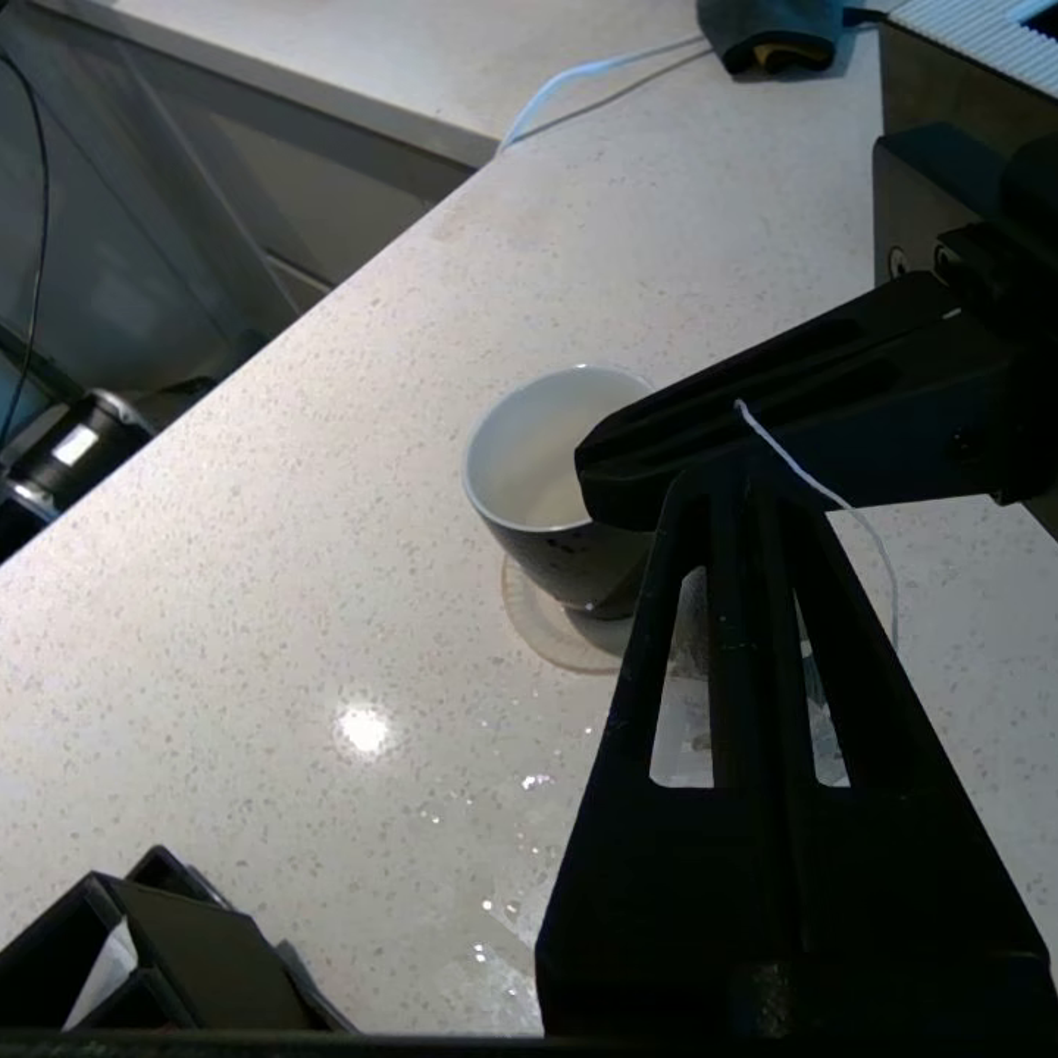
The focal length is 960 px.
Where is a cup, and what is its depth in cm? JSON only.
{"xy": [579, 556], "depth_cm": 39.5}
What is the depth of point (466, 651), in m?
0.470
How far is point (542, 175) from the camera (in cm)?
68.3
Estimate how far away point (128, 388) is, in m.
1.627
